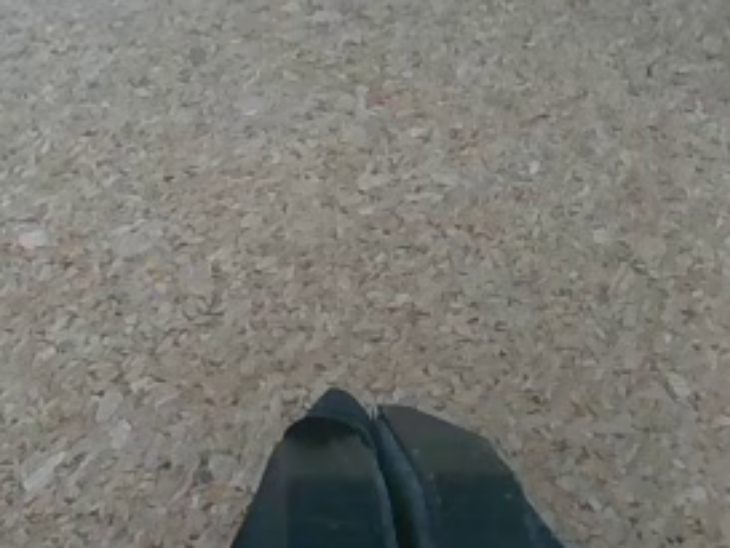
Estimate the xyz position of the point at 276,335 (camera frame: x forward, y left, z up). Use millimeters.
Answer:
(119, 10, -7)

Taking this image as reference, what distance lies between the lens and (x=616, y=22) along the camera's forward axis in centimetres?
16.5

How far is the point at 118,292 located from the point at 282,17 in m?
0.062

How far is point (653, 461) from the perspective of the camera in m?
0.108

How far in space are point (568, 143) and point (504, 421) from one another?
48 millimetres

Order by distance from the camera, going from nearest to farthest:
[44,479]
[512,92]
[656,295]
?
[44,479], [656,295], [512,92]

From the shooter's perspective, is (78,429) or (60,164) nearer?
(78,429)

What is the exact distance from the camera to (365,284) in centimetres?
12.5

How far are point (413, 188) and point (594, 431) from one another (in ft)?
0.138

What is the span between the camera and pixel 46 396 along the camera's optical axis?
112 mm

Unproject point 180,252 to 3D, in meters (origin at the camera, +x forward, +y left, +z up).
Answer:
(0.129, 0.023, 0.002)

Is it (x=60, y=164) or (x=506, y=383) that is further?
(x=60, y=164)

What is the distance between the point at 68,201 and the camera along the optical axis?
0.444ft

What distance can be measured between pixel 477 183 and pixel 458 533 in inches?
2.73

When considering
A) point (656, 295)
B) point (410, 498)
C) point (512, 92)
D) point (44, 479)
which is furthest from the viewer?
point (512, 92)

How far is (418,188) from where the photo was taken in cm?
13.7

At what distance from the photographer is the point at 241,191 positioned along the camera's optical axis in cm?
13.7

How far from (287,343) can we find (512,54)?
6.4 centimetres

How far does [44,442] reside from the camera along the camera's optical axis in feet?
0.354

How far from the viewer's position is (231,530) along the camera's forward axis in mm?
101

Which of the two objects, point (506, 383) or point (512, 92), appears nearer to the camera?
point (506, 383)

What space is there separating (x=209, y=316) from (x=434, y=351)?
0.026 metres

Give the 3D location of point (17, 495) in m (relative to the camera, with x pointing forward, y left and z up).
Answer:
(0.103, 0.035, -0.023)
